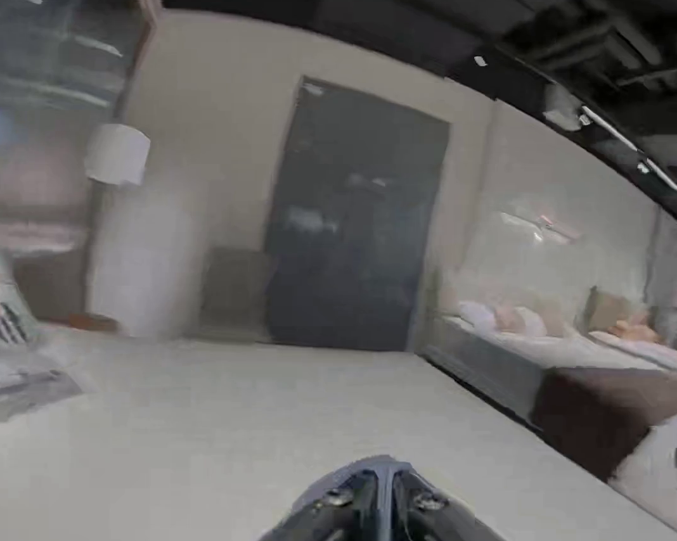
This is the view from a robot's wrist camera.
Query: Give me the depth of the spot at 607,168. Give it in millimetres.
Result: Estimated at 3710 mm.
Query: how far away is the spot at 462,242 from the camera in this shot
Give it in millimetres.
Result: 3277 mm.
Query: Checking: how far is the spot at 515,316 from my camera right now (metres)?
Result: It's 2.862 m away.
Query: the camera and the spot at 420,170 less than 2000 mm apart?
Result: No.
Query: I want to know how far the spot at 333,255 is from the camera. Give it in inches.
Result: Around 117.7 in.
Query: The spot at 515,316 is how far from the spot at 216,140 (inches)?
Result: My estimate is 112.7 in.
